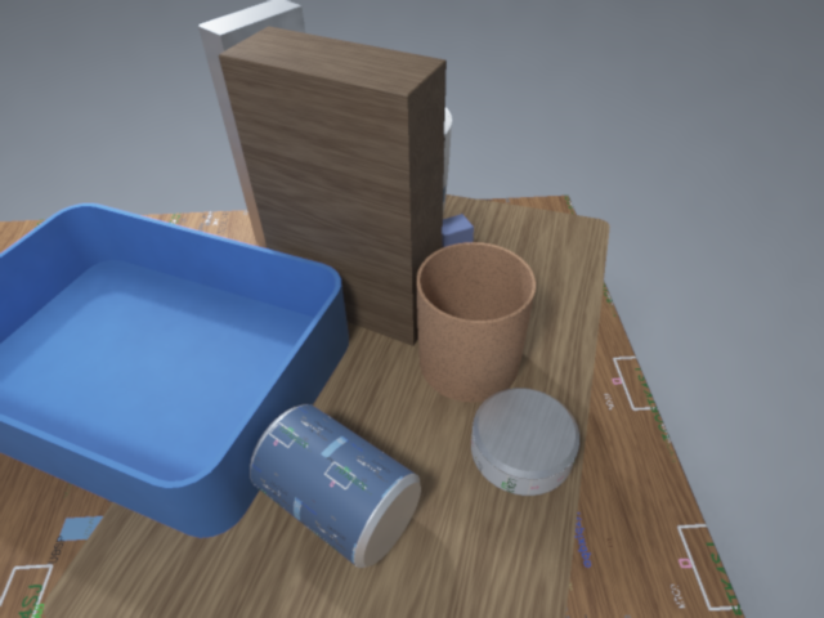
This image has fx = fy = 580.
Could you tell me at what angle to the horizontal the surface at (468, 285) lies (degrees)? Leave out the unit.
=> 89
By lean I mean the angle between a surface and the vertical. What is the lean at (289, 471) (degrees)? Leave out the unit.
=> 51
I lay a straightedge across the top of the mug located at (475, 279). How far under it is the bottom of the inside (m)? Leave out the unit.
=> 0.10
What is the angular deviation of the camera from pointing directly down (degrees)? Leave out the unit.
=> 44
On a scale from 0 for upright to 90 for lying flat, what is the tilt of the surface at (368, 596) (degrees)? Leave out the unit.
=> 90
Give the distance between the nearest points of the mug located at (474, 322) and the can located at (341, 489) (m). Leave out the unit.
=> 0.10
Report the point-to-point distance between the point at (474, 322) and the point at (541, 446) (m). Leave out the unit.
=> 0.11
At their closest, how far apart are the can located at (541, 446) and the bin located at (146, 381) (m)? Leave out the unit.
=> 0.14
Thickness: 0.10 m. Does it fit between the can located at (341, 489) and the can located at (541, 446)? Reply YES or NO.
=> NO
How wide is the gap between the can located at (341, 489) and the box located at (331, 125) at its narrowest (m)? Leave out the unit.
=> 0.13
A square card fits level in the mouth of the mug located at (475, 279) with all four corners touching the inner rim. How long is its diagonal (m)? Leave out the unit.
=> 0.09
